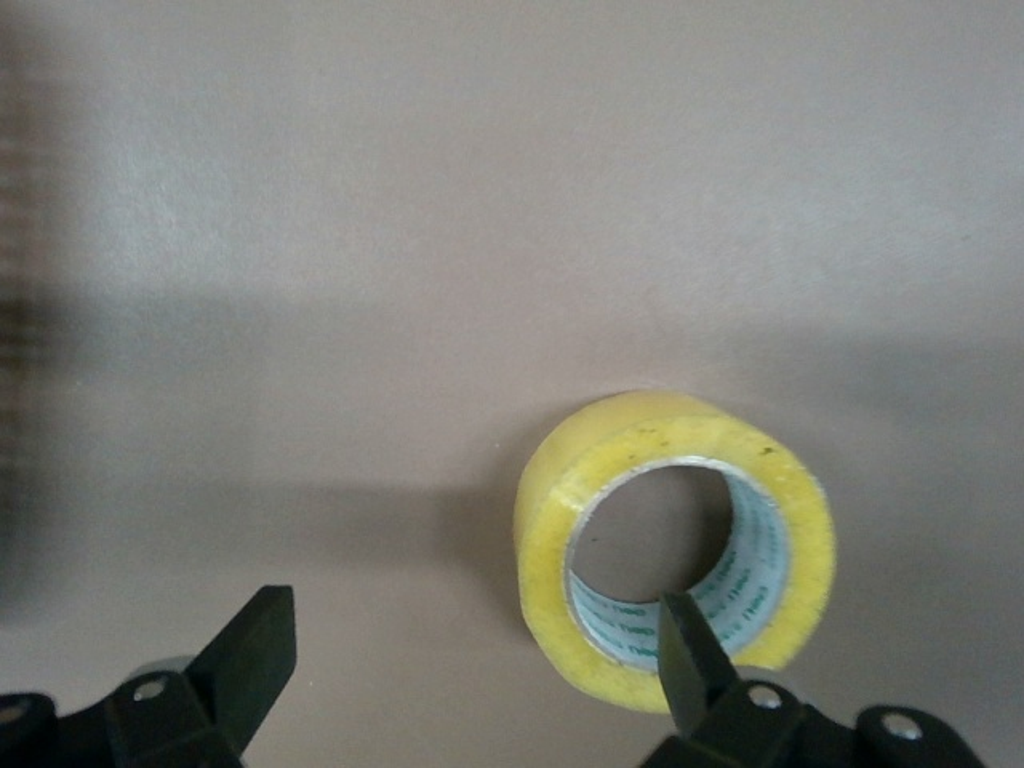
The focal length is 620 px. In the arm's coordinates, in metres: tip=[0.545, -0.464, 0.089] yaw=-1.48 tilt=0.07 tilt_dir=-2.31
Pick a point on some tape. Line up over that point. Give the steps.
Tape: at (762, 599)
Going straight down, the gripper lands at: (482, 513)
Offset right in the image ≈ 0.104 m
Offset up in the image ≈ -0.027 m
Image right, in the arm's axes = (cos(yaw), sin(yaw)) = (cos(-1.48), sin(-1.48)) = (0.091, -0.996)
Image up, in the arm's axes = (-sin(yaw), cos(yaw)) = (0.996, 0.091)
Move = offset right × image right + offset up × image up = 0.104 × (0.091, -0.996) + (-0.027) × (0.996, 0.091) = (-0.017, -0.106) m
New position = tip + move = (0.545, -0.464) + (-0.017, -0.106) = (0.528, -0.570) m
Length of the move = √((-0.017)² + (-0.106)²) = 0.107 m
Lined up already (within 0.02 m)? 0.107 ≥ 0.02, so no
